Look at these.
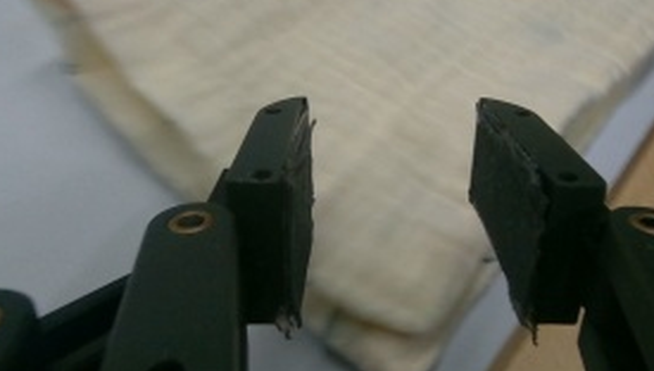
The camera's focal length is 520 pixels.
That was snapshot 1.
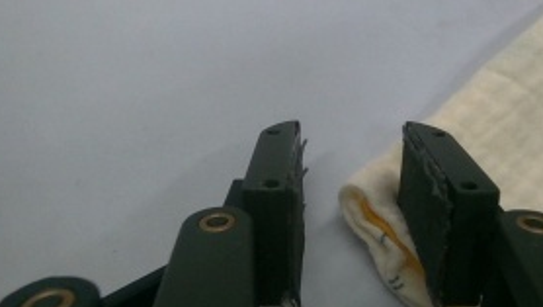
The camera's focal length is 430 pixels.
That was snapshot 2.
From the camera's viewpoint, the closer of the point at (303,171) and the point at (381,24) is the point at (303,171).
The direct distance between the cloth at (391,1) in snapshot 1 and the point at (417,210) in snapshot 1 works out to 8.5 cm.
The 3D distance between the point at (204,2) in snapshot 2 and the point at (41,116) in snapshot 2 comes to 6.2 cm.
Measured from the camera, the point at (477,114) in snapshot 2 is 12.3 cm away.
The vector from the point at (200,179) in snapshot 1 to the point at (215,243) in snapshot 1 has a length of 6.0 cm.
